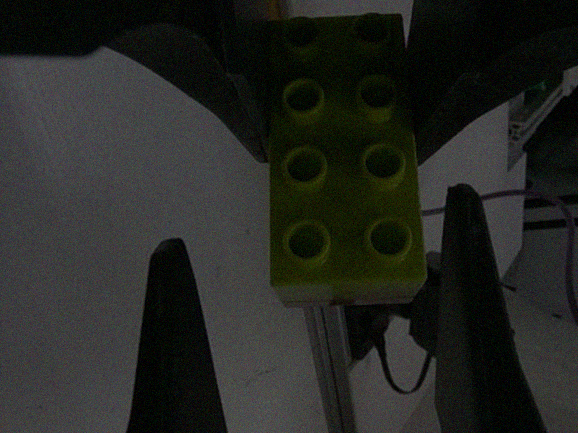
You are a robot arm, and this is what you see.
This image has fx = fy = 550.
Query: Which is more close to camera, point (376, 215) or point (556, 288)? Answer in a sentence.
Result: Comparing point (376, 215) and point (556, 288), the smaller distance from the camera belongs to point (376, 215).
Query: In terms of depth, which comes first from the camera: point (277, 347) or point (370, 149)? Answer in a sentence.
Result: Comparing how far point (277, 347) and point (370, 149) are from the camera, the nearer is point (370, 149).
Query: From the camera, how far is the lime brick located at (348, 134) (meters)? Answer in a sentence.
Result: As far as I can tell, the lime brick located at (348, 134) is 0.12 m from the camera.
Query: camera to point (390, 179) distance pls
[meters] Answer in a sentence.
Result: The depth of point (390, 179) is 0.11 m.
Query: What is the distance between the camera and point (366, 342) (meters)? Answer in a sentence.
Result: Relative to the camera, point (366, 342) sits at a depth of 0.62 m.
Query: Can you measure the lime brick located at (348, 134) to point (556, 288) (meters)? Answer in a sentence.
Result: The estimated distance from point (556, 288) to the lime brick located at (348, 134) is 2.87 m.
